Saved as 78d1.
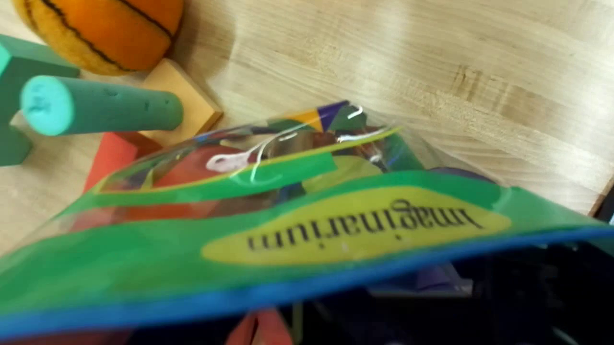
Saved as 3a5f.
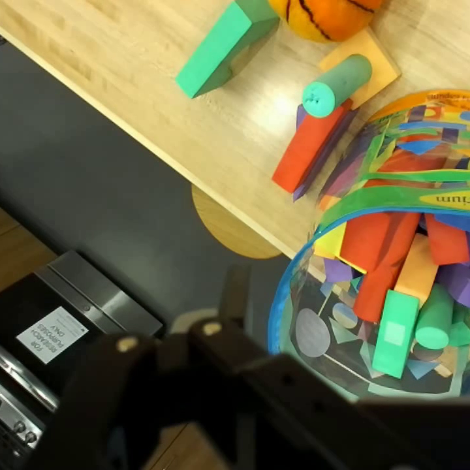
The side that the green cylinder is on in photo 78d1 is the left.
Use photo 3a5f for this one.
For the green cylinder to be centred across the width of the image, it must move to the left.
